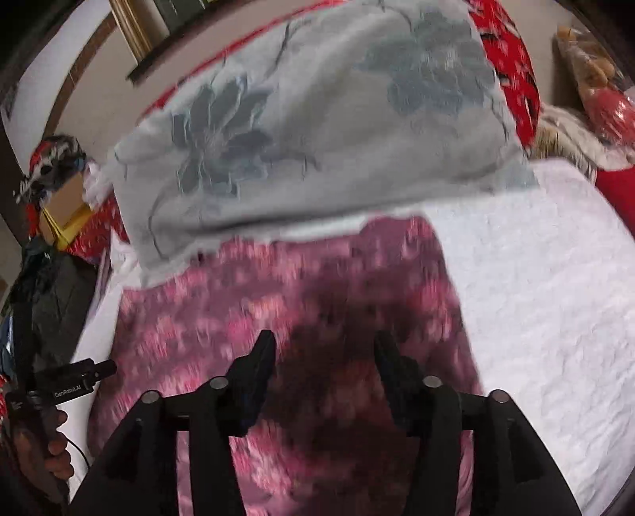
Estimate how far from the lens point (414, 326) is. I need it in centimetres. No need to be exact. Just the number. 16
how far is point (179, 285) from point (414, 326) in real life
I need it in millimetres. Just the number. 272
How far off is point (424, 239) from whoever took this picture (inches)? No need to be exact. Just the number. 8
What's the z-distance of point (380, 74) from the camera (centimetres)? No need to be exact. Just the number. 18
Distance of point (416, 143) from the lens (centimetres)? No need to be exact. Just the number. 21
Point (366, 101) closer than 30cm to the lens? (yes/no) Yes.
